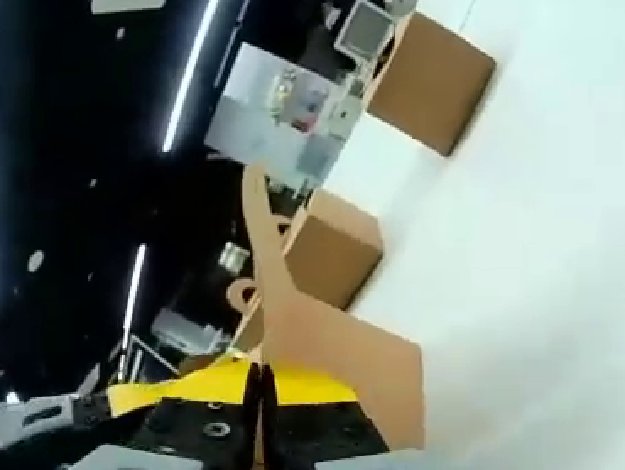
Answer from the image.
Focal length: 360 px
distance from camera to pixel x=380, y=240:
14 in
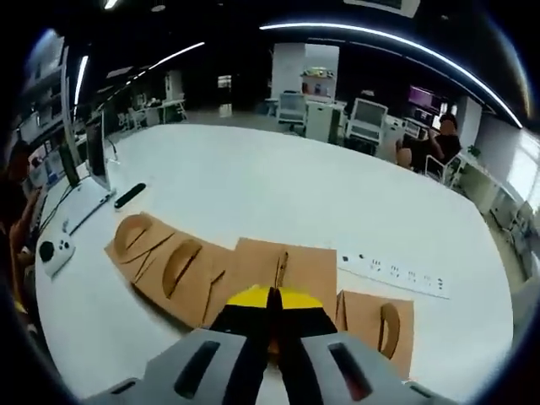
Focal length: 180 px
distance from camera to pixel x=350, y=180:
20 in
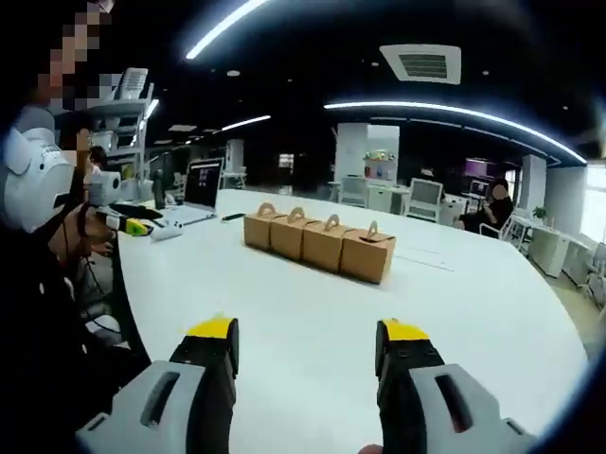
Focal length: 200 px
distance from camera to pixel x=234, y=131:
204 in
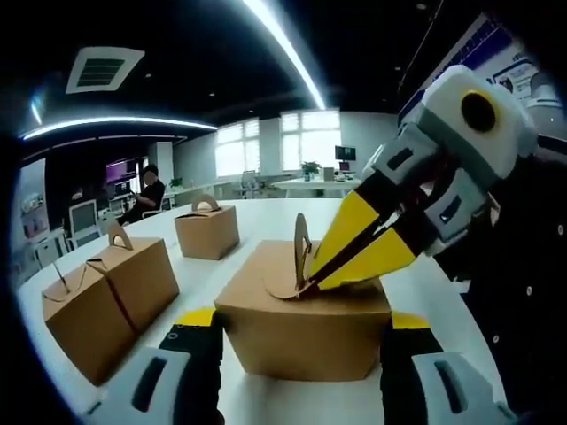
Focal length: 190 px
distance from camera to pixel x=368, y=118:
154 in
